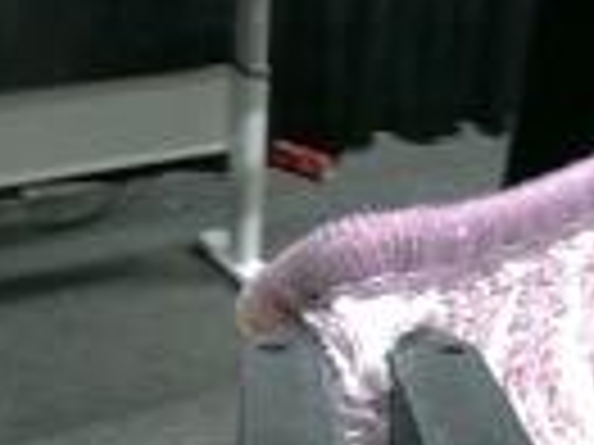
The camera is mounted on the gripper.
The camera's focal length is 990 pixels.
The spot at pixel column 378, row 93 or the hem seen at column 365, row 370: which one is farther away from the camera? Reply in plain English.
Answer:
The spot at pixel column 378, row 93 is further.
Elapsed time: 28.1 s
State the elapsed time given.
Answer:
28.1 s
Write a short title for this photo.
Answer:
Gripper at the edge of fabric
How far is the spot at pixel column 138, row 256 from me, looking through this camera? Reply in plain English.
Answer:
Maybe 1.88m.
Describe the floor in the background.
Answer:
It is a dull grey floor that looks like carpet.
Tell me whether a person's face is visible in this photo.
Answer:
No, there is no face in view.
